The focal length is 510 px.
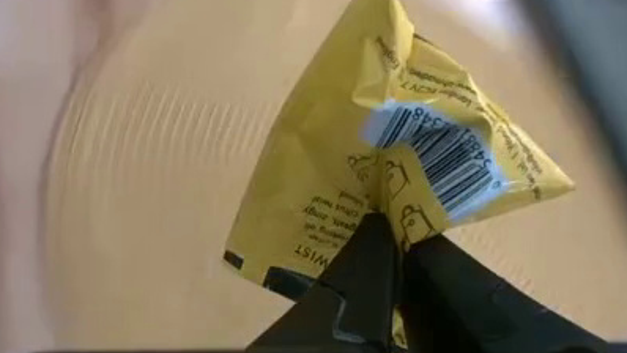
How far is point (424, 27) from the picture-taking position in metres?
0.361

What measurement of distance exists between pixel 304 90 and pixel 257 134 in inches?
6.63

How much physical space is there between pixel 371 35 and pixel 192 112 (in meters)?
0.179

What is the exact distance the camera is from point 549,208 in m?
0.334

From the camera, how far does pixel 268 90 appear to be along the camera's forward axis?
0.949ft

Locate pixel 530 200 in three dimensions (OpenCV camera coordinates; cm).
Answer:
(4.4, 0.5, 10.0)

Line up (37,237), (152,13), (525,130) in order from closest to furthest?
(37,237) → (152,13) → (525,130)

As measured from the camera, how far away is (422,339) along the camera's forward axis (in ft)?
0.274

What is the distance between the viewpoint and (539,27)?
1.371 feet

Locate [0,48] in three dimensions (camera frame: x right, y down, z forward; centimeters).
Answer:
(-14.4, -6.0, 24.5)

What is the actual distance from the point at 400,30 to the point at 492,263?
9.10 inches

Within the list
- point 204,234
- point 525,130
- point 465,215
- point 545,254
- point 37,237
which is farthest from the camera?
point 525,130

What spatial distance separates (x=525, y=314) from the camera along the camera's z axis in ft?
0.210

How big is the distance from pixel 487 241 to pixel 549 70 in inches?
7.05

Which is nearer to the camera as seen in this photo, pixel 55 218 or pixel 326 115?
pixel 326 115

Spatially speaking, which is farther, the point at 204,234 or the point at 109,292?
the point at 204,234

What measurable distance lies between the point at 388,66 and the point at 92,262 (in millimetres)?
172

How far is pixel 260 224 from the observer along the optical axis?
0.115m

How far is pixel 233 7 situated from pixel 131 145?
0.356 ft

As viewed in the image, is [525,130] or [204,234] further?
[525,130]

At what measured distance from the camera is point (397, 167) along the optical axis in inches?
3.99

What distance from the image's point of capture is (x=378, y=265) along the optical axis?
0.263ft

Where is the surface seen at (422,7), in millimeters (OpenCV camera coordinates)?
(81, -125, 369)
